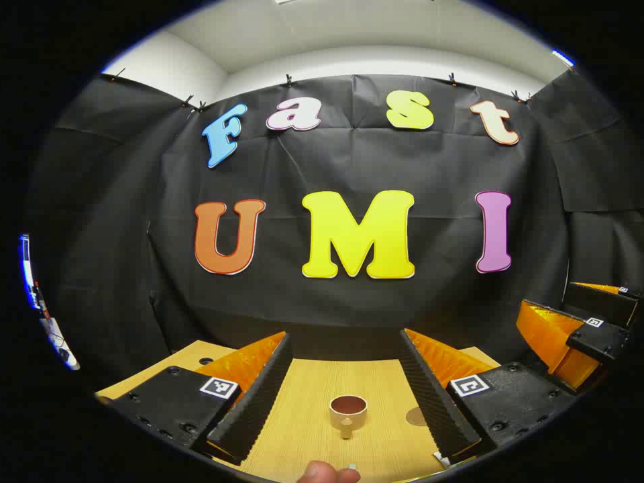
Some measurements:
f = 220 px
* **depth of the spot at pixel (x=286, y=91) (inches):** 26.0
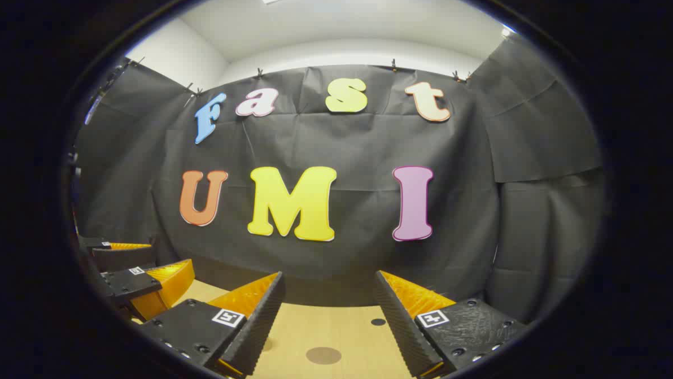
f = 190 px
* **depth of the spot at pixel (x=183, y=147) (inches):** 27.1
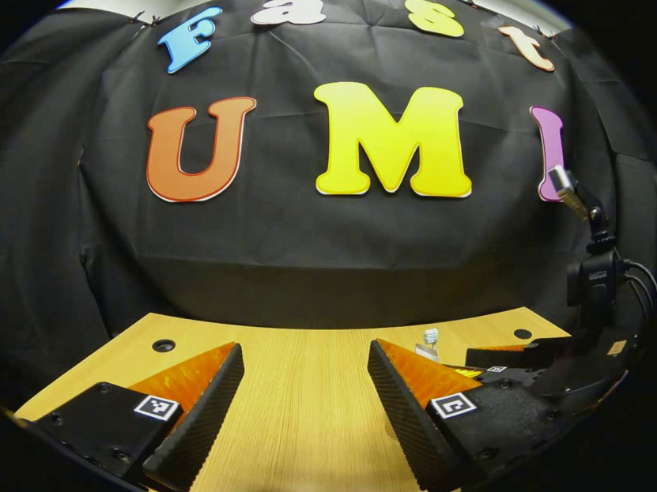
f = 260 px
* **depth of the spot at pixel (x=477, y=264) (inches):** 20.9
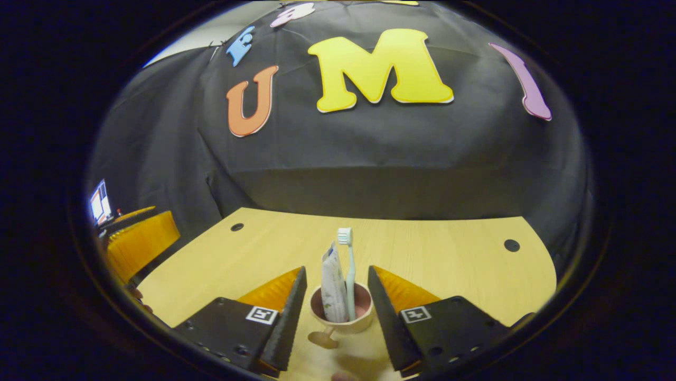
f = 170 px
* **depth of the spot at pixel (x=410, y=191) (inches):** 18.1
